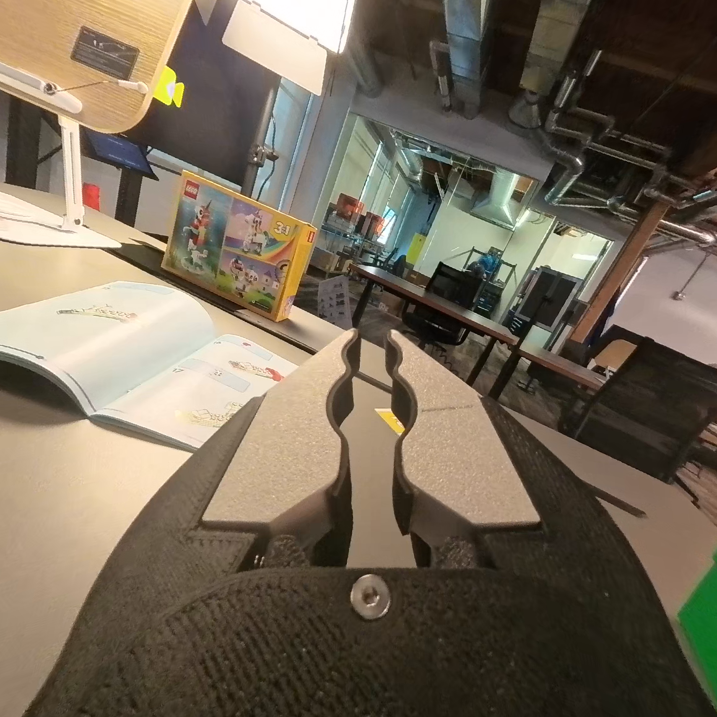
Relative to the surface at x=199, y=474, the surface at x=682, y=75 is further back by 265.6cm.
From the viewpoint of this photo, the surface at x=401, y=120 is 461.2cm away.
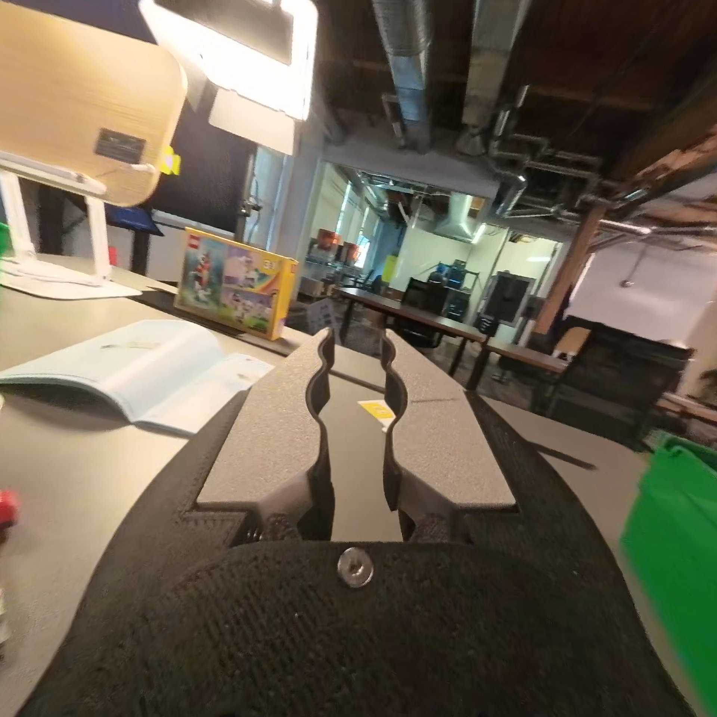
Relative to the surface at x=148, y=434, the surface at x=574, y=2 is further back by 214.3cm.
From the viewpoint of this photo, the surface at x=352, y=148 is 477.7cm away.
